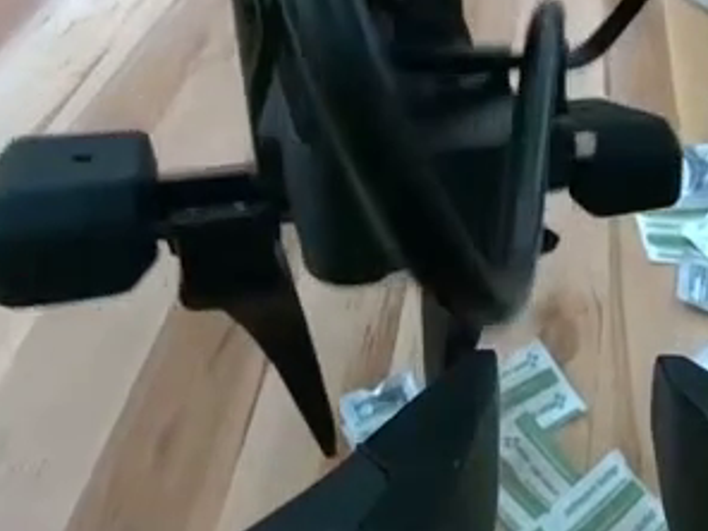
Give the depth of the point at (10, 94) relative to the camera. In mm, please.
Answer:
It's roughly 402 millimetres from the lens.
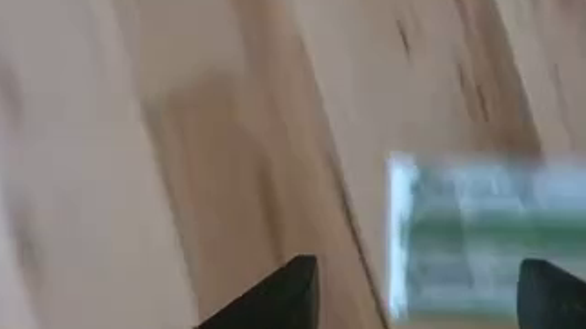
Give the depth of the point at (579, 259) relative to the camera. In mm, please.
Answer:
It's roughly 117 millimetres from the lens.
